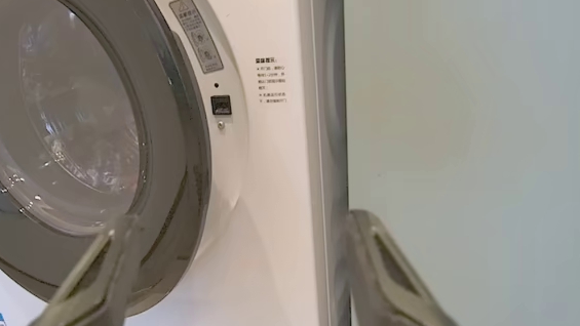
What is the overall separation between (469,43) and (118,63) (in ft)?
1.11

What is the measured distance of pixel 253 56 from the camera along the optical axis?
0.49m

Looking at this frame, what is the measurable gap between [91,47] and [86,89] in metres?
0.06

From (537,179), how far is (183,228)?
357 millimetres

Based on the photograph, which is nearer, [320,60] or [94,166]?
[320,60]

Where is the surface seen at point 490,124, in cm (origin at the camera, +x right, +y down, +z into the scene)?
(18.4, -3.6, 48.1)

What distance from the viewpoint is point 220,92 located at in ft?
1.75

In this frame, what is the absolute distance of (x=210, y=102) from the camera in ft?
1.78

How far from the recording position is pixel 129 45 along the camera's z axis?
48.3 cm

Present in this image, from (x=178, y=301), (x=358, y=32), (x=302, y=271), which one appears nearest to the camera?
(x=358, y=32)

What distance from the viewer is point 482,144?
0.49 m

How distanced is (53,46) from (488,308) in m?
0.57

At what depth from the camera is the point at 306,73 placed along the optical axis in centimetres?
49.2

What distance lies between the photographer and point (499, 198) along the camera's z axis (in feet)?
1.67

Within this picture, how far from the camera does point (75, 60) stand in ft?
1.85

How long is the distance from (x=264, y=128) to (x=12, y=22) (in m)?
0.33

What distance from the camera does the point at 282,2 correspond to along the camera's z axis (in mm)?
465

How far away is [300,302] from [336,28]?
0.32 m

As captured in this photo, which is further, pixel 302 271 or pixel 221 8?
pixel 302 271

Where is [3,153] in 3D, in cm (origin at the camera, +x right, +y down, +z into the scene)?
(-39.1, -1.2, 64.7)

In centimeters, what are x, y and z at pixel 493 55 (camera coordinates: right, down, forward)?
(17.8, -9.5, 45.5)

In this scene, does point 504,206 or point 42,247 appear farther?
point 42,247

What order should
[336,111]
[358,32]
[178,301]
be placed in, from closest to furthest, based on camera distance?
[358,32] < [336,111] < [178,301]
